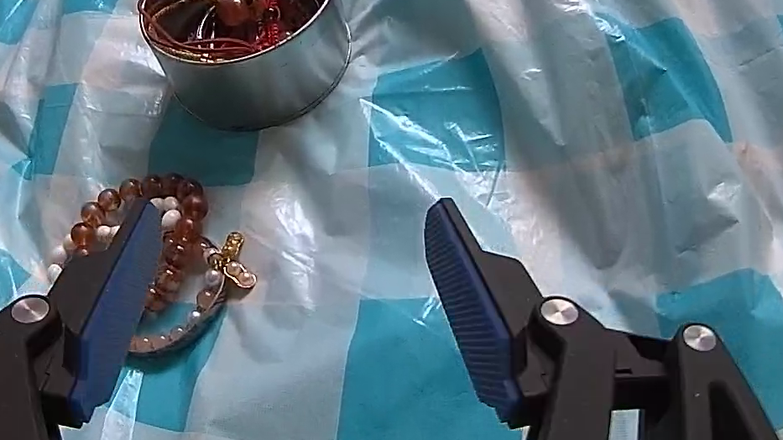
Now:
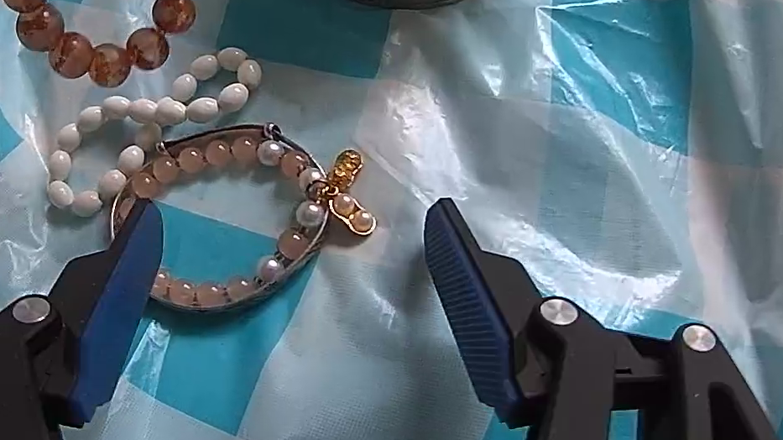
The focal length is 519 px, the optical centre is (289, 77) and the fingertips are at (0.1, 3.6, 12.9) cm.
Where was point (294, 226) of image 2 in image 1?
[204, 288]
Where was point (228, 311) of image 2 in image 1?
[171, 350]
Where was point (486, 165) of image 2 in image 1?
[330, 222]
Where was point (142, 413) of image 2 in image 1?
[127, 431]
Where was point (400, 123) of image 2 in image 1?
[268, 207]
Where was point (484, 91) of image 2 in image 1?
[323, 171]
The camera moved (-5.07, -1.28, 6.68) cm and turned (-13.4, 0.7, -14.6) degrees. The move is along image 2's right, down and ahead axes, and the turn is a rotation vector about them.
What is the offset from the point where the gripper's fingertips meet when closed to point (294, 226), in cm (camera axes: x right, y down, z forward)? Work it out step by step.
Match in image 1: (204, 288)
Lens distortion: too large to triangulate
Estimated depth ≈ 13.6 cm
Right of the camera = (x - centre x) × depth / focal length = (294 - 289) × 13.6 / 519 = 0.1 cm
Down from the camera = (y - centre y) × depth / focal length = (226 - 77) × 13.6 / 519 = 3.9 cm
From the fingertips = (right, down, depth) - fingertips = (0.1, 3.9, 13.6) - (0.1, 3.6, 12.9) = (0.0, 0.3, 0.7) cm
Between the fingers? maybe
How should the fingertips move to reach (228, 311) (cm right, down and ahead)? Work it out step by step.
Match in image 1: (171, 350)
Lens distortion: too large to triangulate
Estimated depth ≈ 12.6 cm
Right of the camera ≈ -1.6 cm
Down from the camera ≈ 6.2 cm
From the fingertips = (right, down, depth) - fingertips = (-1.6, 6.2, 12.6) - (0.1, 3.6, 12.9) = (-1.7, 2.6, -0.3) cm
Between the fingers? no
